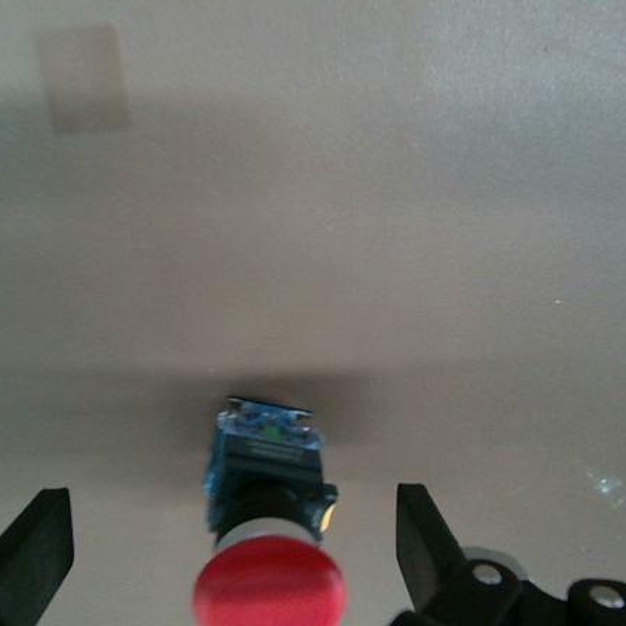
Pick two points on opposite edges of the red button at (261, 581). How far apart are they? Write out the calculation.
True size ≈ 3.4 cm
Edge pixels: (198, 581), (343, 581)
Apparent size = 343 − 198 = 145 px
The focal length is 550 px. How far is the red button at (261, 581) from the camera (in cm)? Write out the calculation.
Depth = focal length × true size / apparent size = 550 × 3.4 / 145 = 12.9 cm
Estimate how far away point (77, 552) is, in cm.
21.2
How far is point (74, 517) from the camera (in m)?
0.207
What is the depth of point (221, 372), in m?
0.191
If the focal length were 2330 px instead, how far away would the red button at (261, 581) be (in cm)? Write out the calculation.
Depth = focal length × true size / apparent size = 2330 × 3.4 / 145 = 54.6 cm
